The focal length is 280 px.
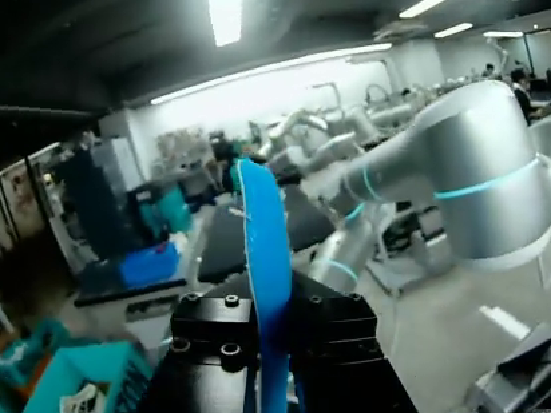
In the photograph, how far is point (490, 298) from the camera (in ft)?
4.325

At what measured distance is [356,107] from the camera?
1.185m

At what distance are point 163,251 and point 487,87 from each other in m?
1.499

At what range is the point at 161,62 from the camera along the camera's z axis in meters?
4.849

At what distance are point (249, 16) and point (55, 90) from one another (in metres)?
3.291

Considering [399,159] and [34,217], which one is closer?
[399,159]

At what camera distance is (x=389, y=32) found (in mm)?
4572

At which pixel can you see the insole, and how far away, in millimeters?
[265, 296], 95 millimeters

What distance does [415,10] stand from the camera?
9.817ft

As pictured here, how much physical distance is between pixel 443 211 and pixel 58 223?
449.6cm

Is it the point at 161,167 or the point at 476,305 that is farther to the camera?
the point at 161,167

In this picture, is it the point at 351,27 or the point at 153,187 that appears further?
the point at 351,27

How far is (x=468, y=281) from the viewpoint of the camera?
1.555m

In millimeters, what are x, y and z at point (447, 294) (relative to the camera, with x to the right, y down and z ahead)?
(1110, 610, 1543)

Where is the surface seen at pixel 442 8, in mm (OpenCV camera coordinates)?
(3200, -3593, 3650)

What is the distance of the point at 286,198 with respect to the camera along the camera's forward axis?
2075mm

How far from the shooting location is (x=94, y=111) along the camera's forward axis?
447.4cm

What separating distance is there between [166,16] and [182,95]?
2363mm
